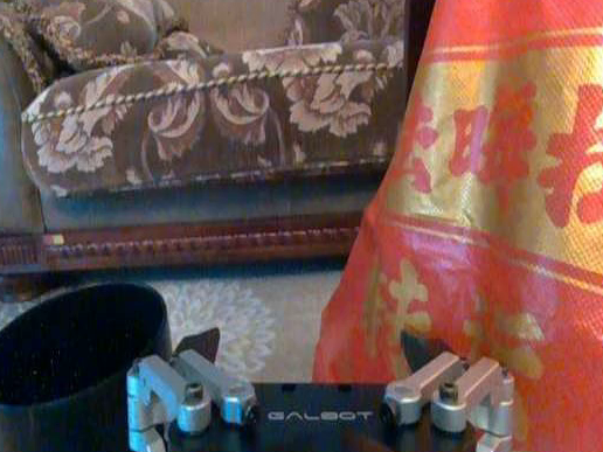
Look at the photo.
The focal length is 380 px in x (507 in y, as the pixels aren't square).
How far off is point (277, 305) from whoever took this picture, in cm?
About 101.8cm from the camera.
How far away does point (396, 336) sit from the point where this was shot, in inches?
Maybe 8.9in.
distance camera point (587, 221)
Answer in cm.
14.6cm.
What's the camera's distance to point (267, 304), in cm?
I'd say 102.2cm.
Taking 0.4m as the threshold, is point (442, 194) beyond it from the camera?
No
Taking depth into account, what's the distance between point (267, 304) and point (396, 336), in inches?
approx 32.2in
